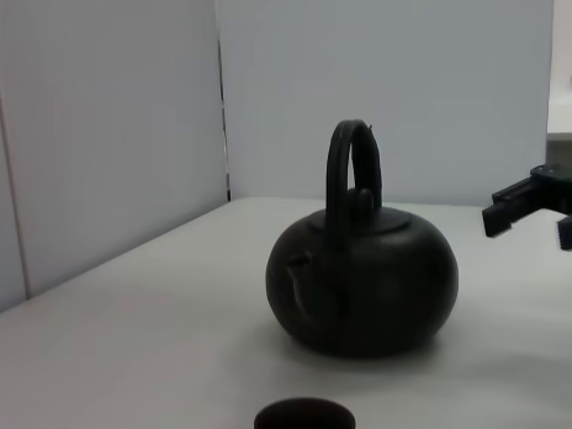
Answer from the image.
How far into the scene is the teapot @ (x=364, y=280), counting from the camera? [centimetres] Approx. 47.3 centimetres.
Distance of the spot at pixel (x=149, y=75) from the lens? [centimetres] Approx. 84.5 centimetres.
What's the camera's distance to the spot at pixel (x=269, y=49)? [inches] Approx. 38.6 inches.
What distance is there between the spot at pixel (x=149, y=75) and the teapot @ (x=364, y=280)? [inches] Approx. 18.4 inches.
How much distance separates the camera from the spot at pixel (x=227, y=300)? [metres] Approx. 0.643 metres.
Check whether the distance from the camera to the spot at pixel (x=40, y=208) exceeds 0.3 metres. Yes.
